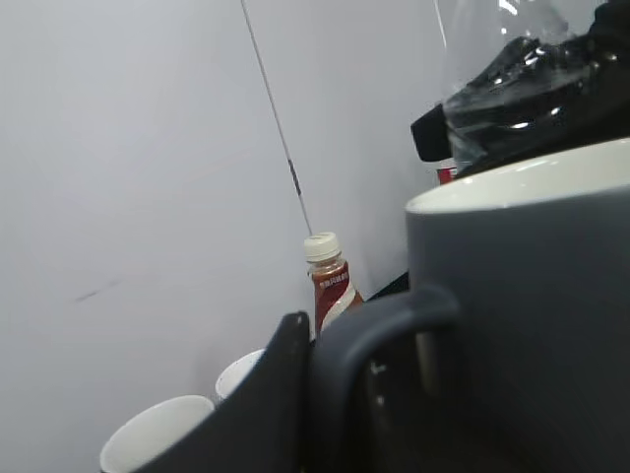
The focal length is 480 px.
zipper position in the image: zipper not visible
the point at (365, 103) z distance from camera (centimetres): 73.2
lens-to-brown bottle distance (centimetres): 43.0
